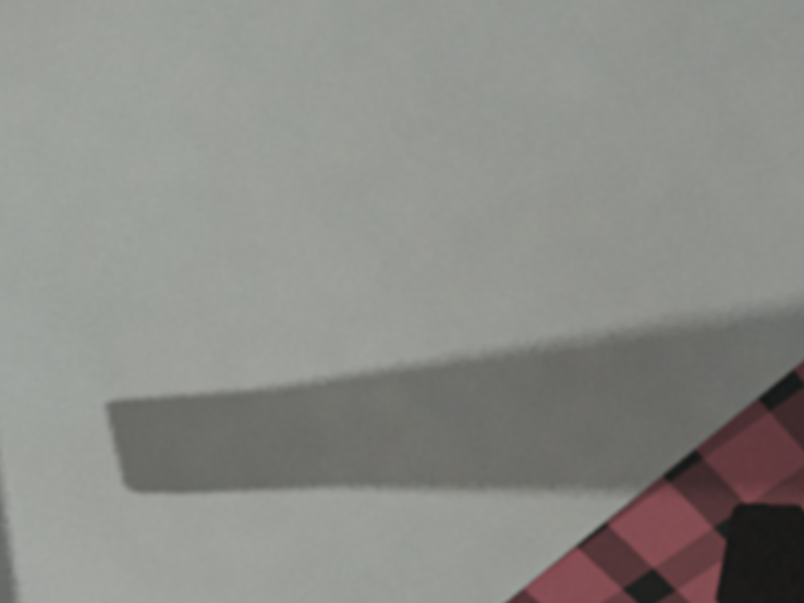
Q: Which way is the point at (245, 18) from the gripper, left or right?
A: left
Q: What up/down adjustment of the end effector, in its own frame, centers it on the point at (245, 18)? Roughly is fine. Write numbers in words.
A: up: seven centimetres
